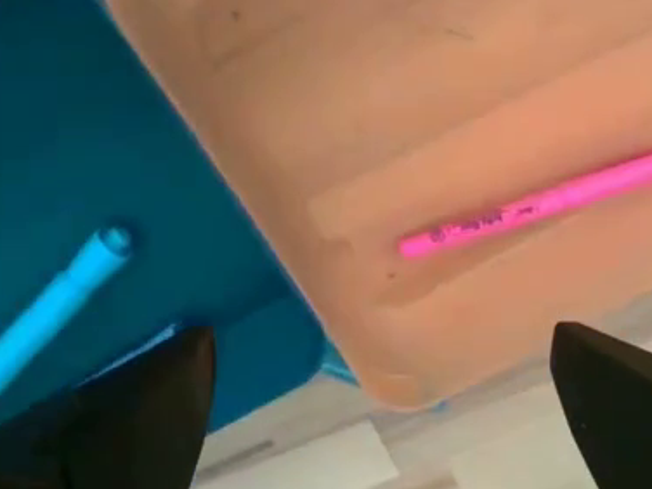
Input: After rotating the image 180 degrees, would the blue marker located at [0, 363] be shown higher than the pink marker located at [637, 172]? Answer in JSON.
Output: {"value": "yes"}
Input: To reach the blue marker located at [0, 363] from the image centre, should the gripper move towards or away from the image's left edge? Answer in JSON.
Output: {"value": "towards"}
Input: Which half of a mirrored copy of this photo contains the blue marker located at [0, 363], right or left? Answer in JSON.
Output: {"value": "right"}
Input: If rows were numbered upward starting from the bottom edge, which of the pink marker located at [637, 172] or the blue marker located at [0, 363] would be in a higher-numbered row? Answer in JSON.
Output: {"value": "the pink marker"}
